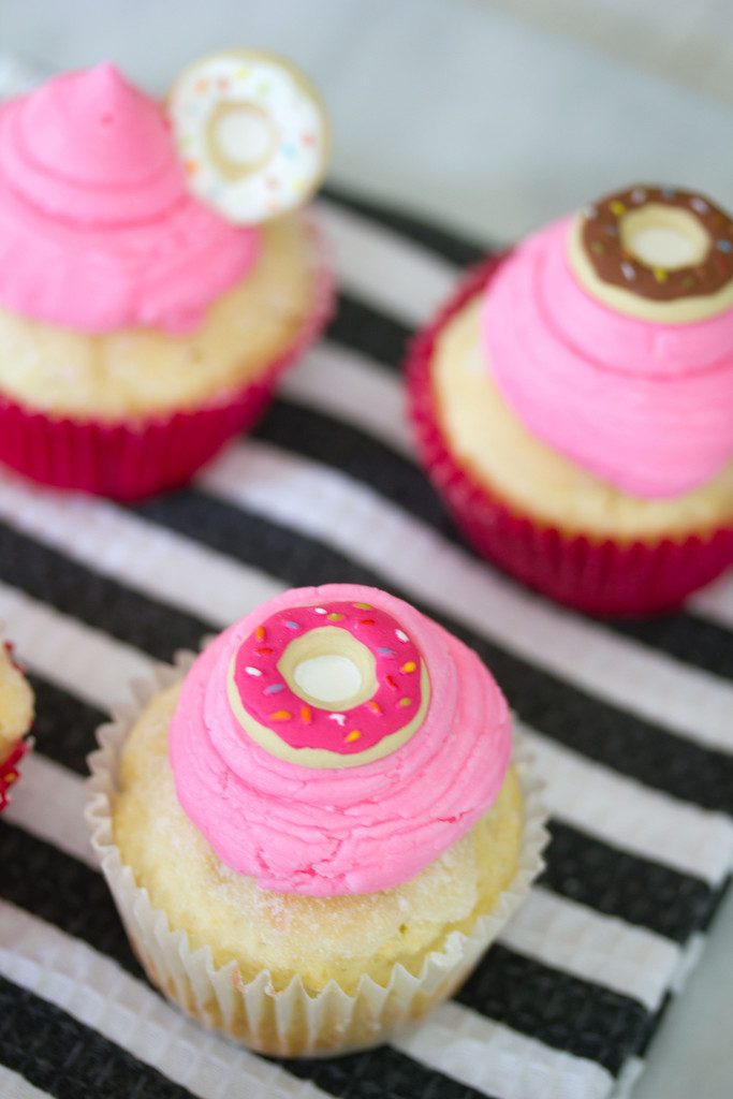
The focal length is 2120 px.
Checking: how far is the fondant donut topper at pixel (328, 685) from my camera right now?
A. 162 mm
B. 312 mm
B. 312 mm
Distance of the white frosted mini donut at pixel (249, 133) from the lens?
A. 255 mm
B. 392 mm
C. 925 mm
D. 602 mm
B. 392 mm
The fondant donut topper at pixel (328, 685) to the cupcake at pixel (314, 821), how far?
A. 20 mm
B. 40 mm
A. 20 mm
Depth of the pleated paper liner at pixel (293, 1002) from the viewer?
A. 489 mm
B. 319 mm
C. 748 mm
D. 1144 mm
B. 319 mm
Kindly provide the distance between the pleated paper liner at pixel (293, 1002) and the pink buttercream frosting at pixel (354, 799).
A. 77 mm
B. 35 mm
B. 35 mm
